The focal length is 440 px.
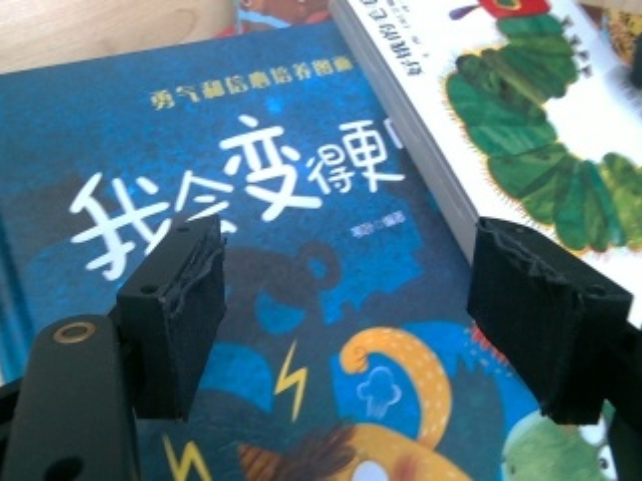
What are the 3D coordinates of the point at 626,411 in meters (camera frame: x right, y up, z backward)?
(0.048, -0.027, -0.070)

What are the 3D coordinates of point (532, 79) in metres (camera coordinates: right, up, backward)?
(0.091, 0.070, -0.190)

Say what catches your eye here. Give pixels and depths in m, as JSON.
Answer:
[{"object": "blue hardcover picture book", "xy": [181, 181], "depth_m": 0.143}]

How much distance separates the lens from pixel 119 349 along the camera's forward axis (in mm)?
64

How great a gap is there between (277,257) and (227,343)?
3.2 centimetres

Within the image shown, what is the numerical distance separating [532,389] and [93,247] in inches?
4.73

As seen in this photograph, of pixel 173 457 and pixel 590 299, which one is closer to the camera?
pixel 590 299

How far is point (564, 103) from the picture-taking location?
0.626 ft

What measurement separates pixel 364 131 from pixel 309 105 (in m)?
0.02

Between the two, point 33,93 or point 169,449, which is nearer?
point 169,449

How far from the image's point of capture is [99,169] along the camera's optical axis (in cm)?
13.6

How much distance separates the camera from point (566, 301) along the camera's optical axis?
75mm

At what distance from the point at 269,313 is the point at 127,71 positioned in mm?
98

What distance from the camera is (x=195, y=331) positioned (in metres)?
0.08

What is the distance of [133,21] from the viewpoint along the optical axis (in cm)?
19.0

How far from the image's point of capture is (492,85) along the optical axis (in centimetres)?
18.1

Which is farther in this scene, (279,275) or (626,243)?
(626,243)

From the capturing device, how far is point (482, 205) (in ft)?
0.52
